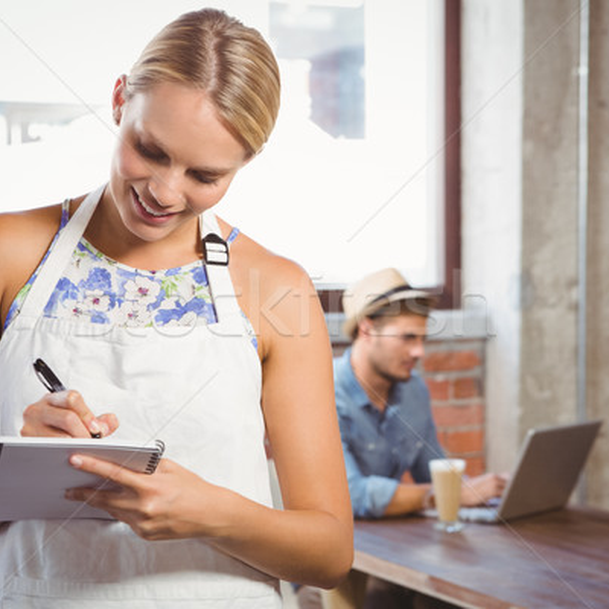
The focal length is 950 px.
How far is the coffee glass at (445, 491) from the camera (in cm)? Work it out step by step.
Edges: (447, 458), (447, 531)
Physical size: about 16.3 cm
Size in pixels = 531 - 458 = 73 px
Depth = focal length * physical size / size in pixels = 950 * 16.3 / 73 = 212.1 cm
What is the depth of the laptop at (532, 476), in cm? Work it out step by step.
Edges: (461, 517), (601, 422)
Physical size: about 39.3 cm
Size in pixels = sqrt((601 - 461)^2 + (517 - 422)^2) = 169 px
Depth = focal length * physical size / size in pixels = 950 * 39.3 / 169 = 220.9 cm
